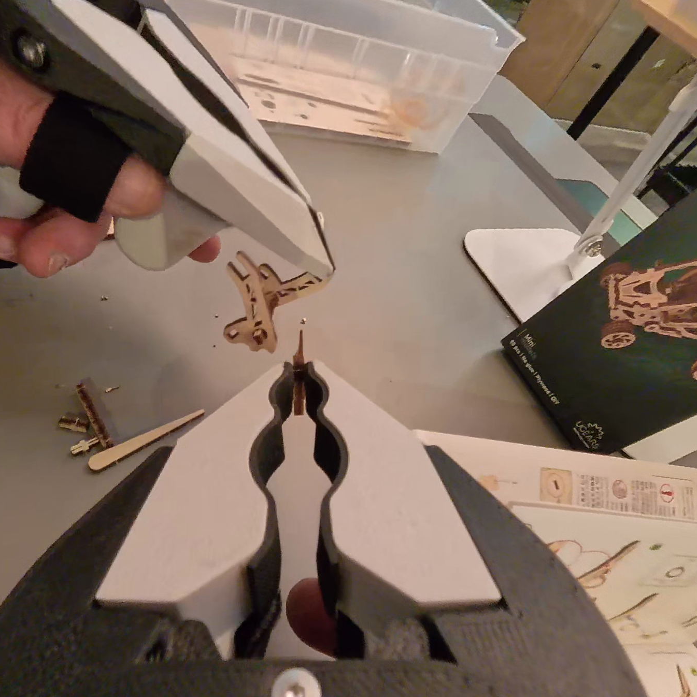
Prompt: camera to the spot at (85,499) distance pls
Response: 6 inches

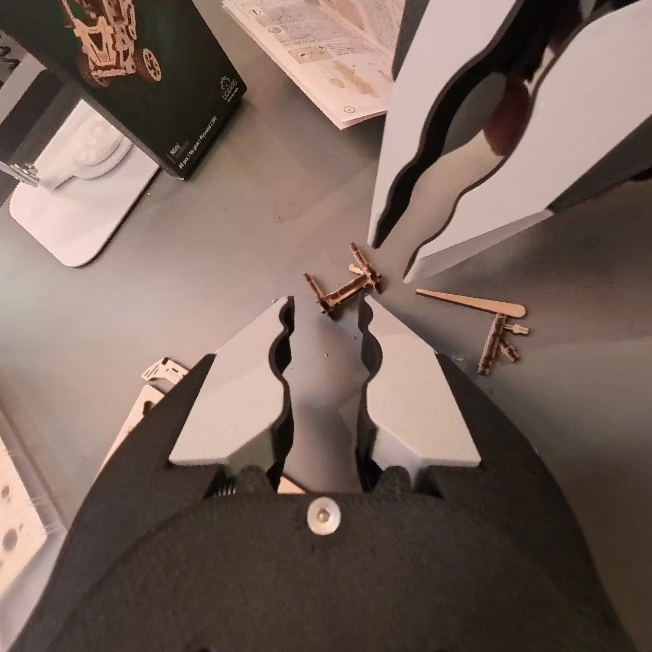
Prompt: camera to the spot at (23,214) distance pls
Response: 11 inches

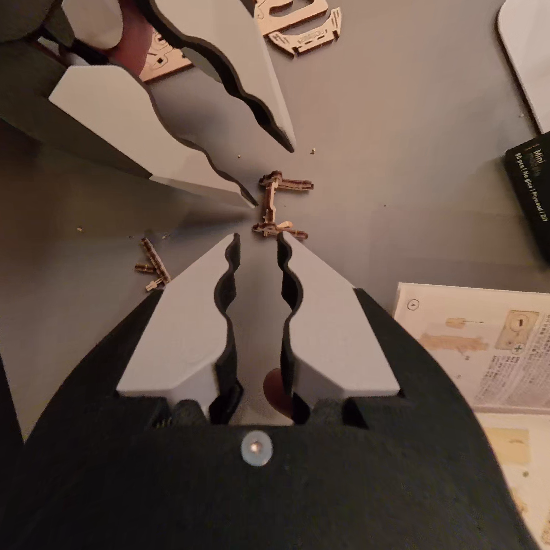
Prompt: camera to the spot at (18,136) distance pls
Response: 6 inches

